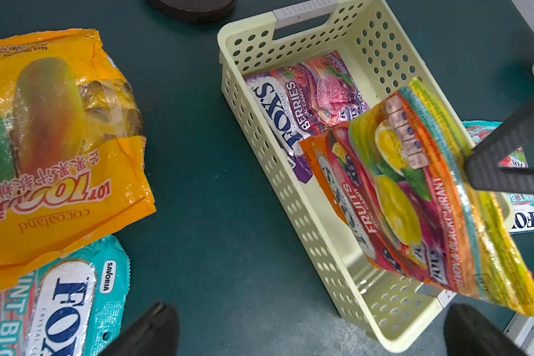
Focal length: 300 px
Left or right: where is the glossy orange fruit bag seen at <422, 193> relative to the jaws?
Answer:
With the gripper as reference, the glossy orange fruit bag seen at <422, 193> sits to the right.
After going 0.05 metres forward, am I still short of the glossy orange fruit bag seen at <422, 193>?
Answer:
Yes.
